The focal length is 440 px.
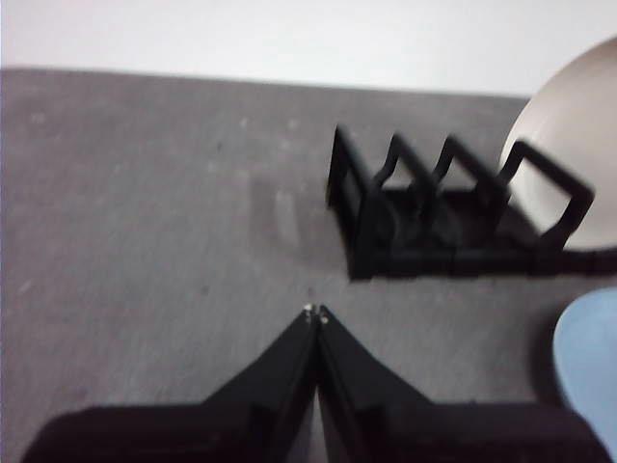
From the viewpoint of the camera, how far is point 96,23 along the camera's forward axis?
0.650 metres

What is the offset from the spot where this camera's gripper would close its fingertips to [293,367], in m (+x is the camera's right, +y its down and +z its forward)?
(-0.005, 0.002, -0.041)

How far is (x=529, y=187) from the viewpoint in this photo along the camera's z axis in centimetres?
39.6

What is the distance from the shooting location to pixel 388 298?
1.034 feet

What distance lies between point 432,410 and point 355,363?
39 millimetres

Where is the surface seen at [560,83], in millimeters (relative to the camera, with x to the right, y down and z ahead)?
(229, -139, 412)

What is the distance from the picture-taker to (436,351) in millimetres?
279

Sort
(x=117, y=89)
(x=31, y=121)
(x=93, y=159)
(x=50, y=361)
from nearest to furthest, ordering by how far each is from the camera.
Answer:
(x=50, y=361) → (x=93, y=159) → (x=31, y=121) → (x=117, y=89)

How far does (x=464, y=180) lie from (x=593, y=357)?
0.246 meters

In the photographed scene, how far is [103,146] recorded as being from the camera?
0.465 m

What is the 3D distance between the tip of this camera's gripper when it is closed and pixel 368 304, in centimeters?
18.1

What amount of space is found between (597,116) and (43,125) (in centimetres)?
56.3

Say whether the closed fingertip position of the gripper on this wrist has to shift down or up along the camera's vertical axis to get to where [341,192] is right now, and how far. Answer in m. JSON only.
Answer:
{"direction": "up", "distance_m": 0.061}

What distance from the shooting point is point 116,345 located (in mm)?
258

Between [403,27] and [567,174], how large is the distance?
0.484 m

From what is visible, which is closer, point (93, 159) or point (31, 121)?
point (93, 159)

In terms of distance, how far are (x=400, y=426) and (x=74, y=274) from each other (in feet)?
1.000

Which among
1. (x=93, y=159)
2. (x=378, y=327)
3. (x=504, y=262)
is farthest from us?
(x=93, y=159)

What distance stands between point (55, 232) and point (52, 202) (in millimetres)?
47

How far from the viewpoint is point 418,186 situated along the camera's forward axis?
33.0 centimetres

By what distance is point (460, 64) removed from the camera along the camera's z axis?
0.778 metres

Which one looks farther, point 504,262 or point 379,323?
point 504,262

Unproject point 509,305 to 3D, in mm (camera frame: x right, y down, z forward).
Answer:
(142, 54, 324)

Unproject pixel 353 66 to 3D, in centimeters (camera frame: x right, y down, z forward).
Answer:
(6.4, -28.4, 75.1)

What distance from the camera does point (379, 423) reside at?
5.7cm

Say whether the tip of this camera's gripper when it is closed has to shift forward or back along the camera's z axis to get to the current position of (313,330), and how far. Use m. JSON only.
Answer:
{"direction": "back", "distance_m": 0.021}

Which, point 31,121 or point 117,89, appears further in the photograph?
point 117,89
